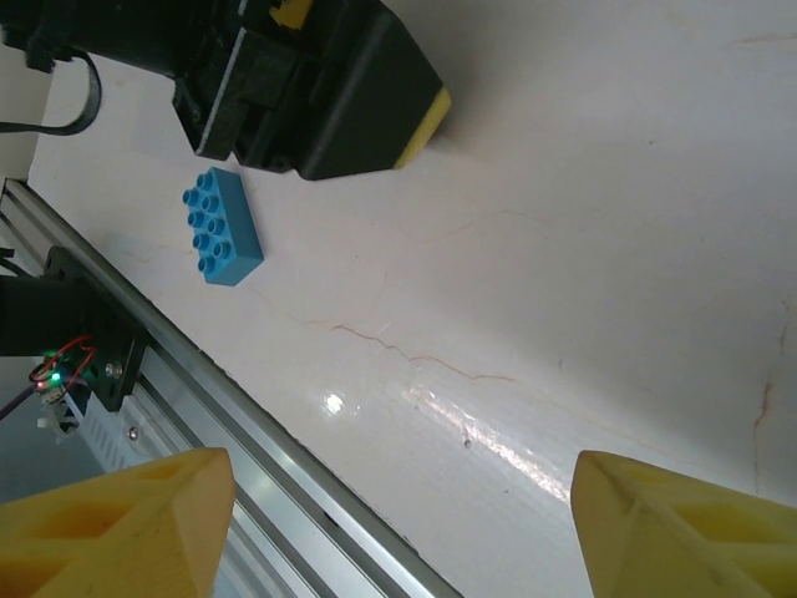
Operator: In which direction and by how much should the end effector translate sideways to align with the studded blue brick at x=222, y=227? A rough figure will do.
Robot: left 0.10 m
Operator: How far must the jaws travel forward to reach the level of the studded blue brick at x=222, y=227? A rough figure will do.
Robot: around 0.20 m
